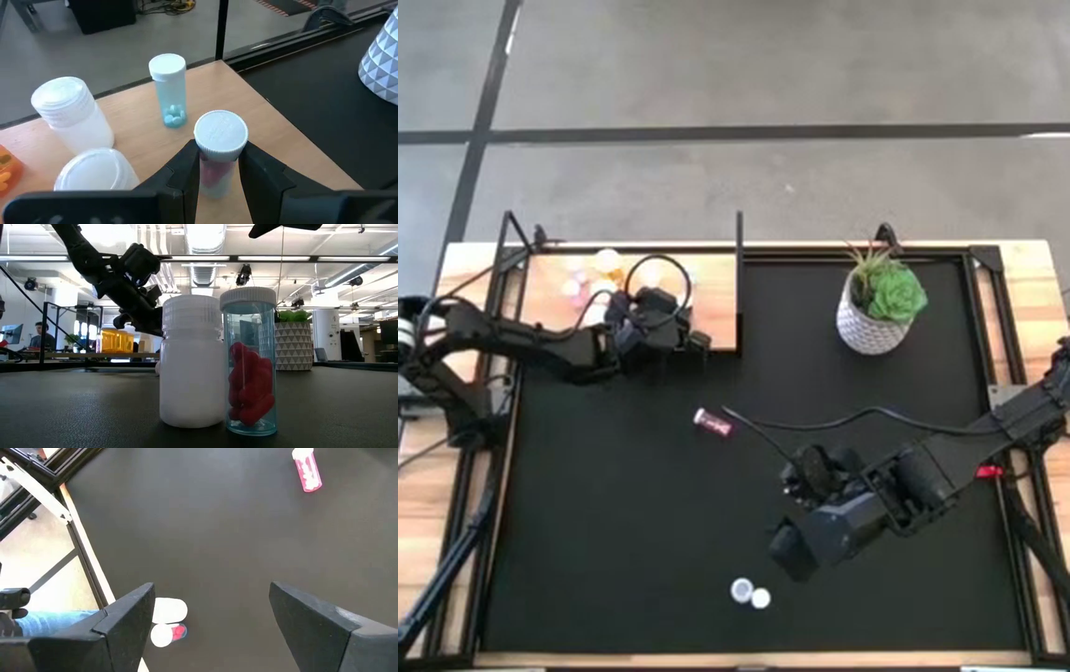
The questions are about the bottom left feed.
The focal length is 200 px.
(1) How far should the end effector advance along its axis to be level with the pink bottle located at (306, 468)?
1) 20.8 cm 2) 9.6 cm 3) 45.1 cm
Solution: 1)
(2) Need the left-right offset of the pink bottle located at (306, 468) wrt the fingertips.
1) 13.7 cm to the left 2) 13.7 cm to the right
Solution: 2)
